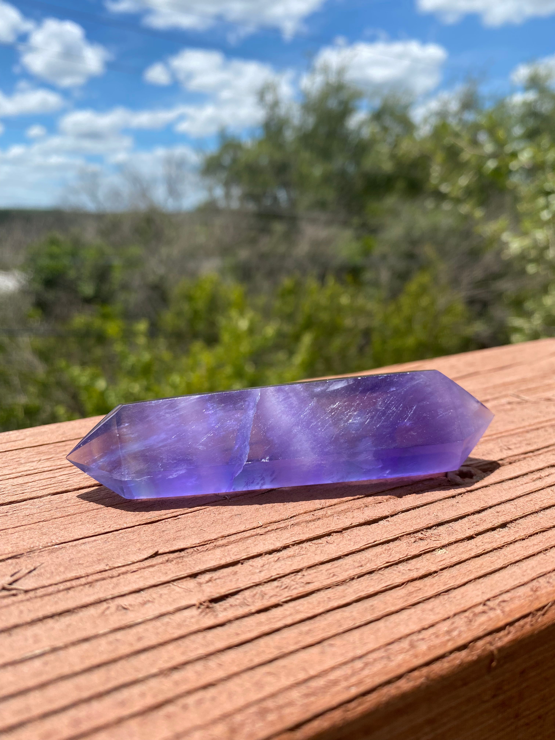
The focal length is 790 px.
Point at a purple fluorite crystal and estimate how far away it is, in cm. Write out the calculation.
Position in the image: (283, 435)
Endpoints: (67, 456), (491, 414)
Apparent span = sqrt((491 - 67)**2 + (456 - 414)**2) = 426 px
Real span ~ 7.8 cm
Distance from the camera = focal length * real span / apparent span = 790 * 7.8 / 426 = 14.5 cm
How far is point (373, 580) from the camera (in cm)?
11.5
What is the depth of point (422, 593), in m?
0.112
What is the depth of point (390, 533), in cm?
12.7
